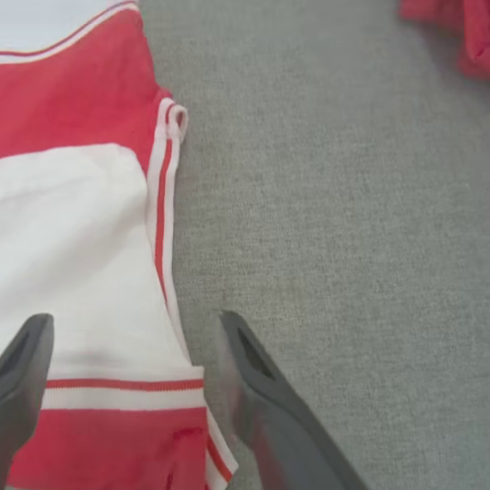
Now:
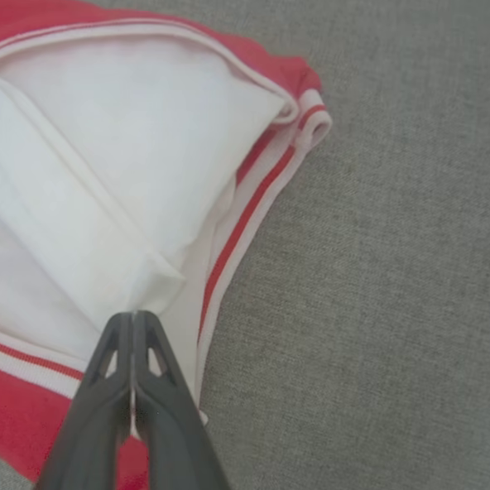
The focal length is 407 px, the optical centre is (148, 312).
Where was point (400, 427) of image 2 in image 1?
[359, 316]
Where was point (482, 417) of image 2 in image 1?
[417, 282]
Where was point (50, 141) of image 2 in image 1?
out of view
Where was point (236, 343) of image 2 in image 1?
[202, 303]
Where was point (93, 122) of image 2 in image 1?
[24, 169]
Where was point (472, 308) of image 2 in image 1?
[366, 206]
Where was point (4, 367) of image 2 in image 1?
hidden
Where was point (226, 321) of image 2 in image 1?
[187, 289]
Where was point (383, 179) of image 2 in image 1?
[258, 143]
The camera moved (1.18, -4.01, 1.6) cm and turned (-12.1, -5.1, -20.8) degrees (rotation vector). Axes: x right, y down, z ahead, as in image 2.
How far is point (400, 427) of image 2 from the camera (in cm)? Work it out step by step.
Same point in image 1: (359, 316)
Lens distortion: small
With the camera's turn undone = (359, 316) rotated by (12.1, 5.1, 20.8) degrees = (406, 315)
Disparity in y = 315 − 427 = -112 px
Pixels from centre = 315 − 312 = 3 px
Depth = (focal length × move down − pixels from centre × move ahead) ÷ disparity = (407 × (-4.01) − 3 × 1.6) ÷ (-112) = (-1632.07 − 4.8) ÷ (-112) = -1636.87 ÷ (-112) = 14.6 cm
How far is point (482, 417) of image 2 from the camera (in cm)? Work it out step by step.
Same point in image 1: (417, 282)
Lens distortion: too large to triangulate
Depth by eye ≈ 14.1 cm
